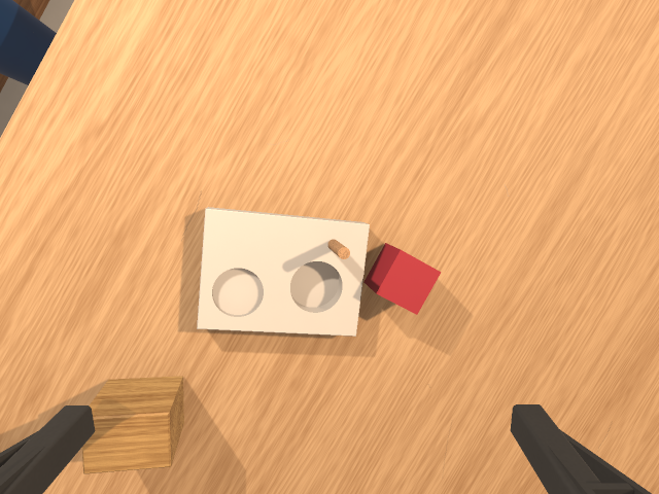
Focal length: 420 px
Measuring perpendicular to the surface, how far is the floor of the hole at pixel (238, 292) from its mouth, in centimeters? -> 0.4 cm.
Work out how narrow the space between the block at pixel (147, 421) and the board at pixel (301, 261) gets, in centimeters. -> 4.0 cm.
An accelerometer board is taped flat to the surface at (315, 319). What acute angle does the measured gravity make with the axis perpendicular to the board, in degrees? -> 0°.
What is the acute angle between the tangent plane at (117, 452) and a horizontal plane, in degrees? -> 0°.
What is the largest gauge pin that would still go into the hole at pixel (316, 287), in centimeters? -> 3.5 cm.
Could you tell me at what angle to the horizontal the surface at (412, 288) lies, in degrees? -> 0°.
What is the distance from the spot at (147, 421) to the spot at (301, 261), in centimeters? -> 12.8 cm.
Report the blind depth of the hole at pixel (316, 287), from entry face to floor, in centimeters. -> 1.2 cm.
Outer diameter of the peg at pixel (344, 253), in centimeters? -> 0.7 cm.
